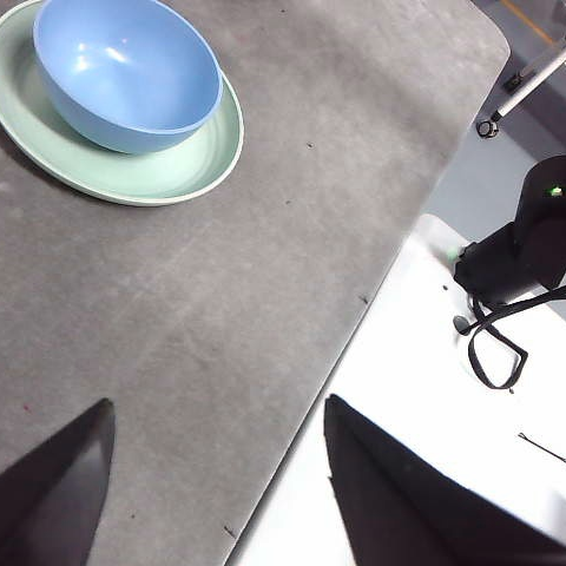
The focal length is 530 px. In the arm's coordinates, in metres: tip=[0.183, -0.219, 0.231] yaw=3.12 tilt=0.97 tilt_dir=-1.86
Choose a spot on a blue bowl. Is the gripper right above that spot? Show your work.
Blue bowl: pixel (130, 73)
Where the gripper would land: (88, 534)
Offset right in the picture ~ -0.013 m, ignoring height (the point only appears right of the landing spot because of the viewpoint)
Offset up in the picture ~ 0.342 m
Picture right, in the arm's axes = (cos(yaw), sin(yaw)) = (cos(3.12), sin(3.12)) = (-1.000, 0.022)
Picture up, in the arm's axes = (-sin(yaw), cos(yaw)) = (-0.022, -1.000)
Move = offset right * picture right + offset up * picture up = -0.013 * (-1.000, 0.022) + 0.342 * (-0.022, -1.000) = (0.005, -0.342) m
New position = tip + move = (0.183, -0.219) + (0.005, -0.342) = (0.188, -0.561) m
Distance to move = sqrt(0.005**2 + (-0.342)**2) = 0.342 m
Lined up (within 0.02 m)? 0.342 >= 0.02, so no
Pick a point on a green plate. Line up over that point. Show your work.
Green plate: pixel (179, 173)
Where the gripper would land: (88, 534)
Offset right in the picture ~ 0.036 m
Offset up in the picture ~ 0.261 m
Picture right, in the arm's axes = (cos(yaw), sin(yaw)) = (cos(3.12), sin(3.12)) = (-1.000, 0.022)
Picture up, in the arm's axes = (-sin(yaw), cos(yaw)) = (-0.022, -1.000)
Move = offset right * picture right + offset up * picture up = 0.036 * (-1.000, 0.022) + 0.261 * (-0.022, -1.000) = (-0.042, -0.260) m
New position = tip + move = (0.183, -0.219) + (-0.042, -0.260) = (0.141, -0.479) m
Distance to move = sqrt((-0.042)**2 + (-0.260)**2) = 0.263 m
Lined up already (within 0.02 m)? 0.263 >= 0.02, so no
